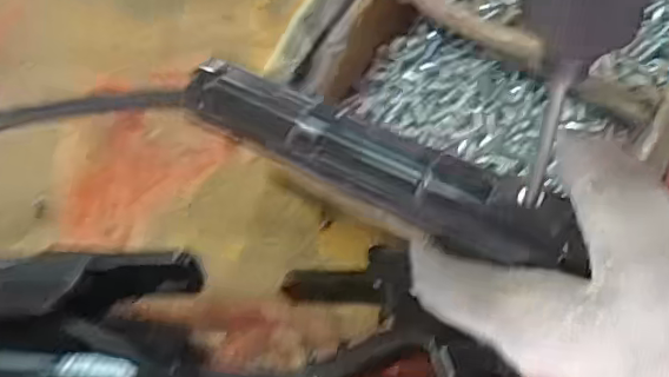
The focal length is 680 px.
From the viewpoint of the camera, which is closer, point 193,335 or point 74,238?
point 193,335

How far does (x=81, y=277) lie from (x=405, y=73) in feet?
0.578

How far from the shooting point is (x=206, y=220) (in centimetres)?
33.6

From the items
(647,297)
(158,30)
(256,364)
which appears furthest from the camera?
(158,30)

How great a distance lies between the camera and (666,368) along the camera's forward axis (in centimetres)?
16.6

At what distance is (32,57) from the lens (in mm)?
395

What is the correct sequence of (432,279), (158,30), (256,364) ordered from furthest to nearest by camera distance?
1. (158,30)
2. (256,364)
3. (432,279)

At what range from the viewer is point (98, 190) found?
0.352m

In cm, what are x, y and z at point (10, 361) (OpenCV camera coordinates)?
(-13.1, 7.0, 29.0)

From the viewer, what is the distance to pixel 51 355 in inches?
11.32

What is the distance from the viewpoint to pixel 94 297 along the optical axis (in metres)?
0.277

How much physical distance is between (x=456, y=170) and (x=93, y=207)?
20.2 cm

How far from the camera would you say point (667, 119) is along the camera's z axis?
283mm

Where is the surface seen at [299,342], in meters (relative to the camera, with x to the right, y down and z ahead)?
(-0.015, 0.069, 0.307)

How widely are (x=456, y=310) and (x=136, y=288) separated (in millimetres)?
134

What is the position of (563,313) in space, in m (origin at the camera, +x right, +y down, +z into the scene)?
(0.066, 0.036, 0.189)

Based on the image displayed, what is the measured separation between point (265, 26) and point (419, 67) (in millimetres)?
102

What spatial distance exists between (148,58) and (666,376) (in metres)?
0.311

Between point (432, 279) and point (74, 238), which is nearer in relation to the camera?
point (432, 279)

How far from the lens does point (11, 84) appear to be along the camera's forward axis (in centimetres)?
38.7

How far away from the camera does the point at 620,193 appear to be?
191mm

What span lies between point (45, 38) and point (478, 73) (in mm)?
246

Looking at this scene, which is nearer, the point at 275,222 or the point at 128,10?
the point at 275,222
